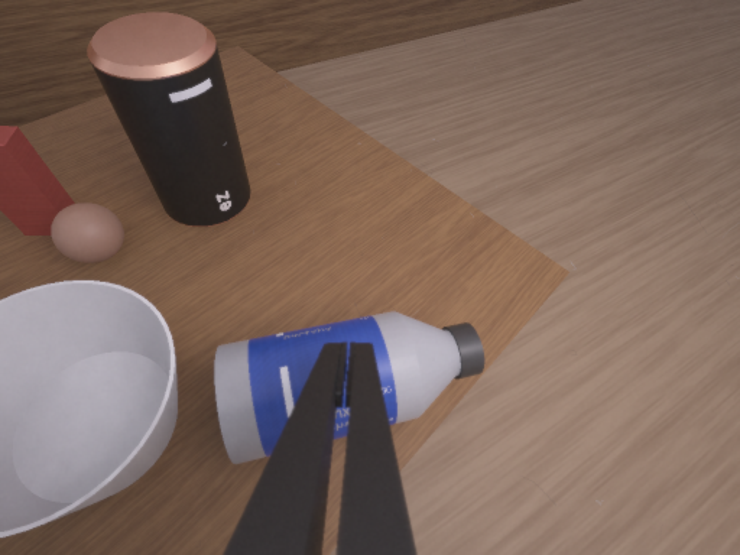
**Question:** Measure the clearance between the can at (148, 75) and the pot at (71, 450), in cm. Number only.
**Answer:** 8.5

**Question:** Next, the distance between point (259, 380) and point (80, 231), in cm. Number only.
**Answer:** 16.4

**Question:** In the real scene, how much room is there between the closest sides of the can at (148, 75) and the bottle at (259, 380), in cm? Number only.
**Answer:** 11.5

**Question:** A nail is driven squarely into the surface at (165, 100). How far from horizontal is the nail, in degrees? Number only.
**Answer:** 0

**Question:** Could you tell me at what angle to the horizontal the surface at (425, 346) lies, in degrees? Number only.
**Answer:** 32

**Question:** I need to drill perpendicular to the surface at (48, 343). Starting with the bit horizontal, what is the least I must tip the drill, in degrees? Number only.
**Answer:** 16

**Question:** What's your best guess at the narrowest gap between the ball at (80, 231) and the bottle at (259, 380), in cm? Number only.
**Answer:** 11.7

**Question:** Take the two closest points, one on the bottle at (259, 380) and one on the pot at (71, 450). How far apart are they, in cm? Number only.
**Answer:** 1.7

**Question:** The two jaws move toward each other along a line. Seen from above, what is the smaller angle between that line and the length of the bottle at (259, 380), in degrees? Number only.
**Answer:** 15

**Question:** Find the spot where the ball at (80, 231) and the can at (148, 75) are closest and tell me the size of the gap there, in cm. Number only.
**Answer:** 3.0

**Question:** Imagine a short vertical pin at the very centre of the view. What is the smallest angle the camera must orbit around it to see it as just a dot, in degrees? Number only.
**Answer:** 34

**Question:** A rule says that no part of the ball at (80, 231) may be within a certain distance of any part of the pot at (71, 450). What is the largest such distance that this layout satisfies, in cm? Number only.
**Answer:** 5.6

